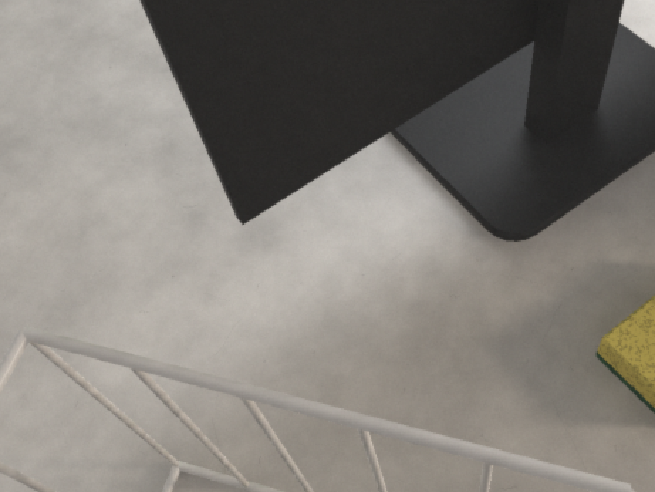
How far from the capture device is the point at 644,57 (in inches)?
24.52

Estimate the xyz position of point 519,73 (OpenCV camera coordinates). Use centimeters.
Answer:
(16.0, -14.3, 63.3)

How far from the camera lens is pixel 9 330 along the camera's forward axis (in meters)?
0.584

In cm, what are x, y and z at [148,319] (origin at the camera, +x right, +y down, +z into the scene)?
(-13.2, 5.5, 57.1)

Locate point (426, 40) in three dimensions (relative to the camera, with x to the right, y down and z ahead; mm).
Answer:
(60, -124, 464)

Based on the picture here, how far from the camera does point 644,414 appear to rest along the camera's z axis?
1.574 feet

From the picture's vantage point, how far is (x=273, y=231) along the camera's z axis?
59.7cm

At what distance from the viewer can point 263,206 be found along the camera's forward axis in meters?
0.484

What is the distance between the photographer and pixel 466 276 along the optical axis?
551 mm

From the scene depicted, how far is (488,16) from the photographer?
0.482 m

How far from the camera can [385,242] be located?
0.577 metres

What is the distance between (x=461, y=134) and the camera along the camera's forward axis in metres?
0.608
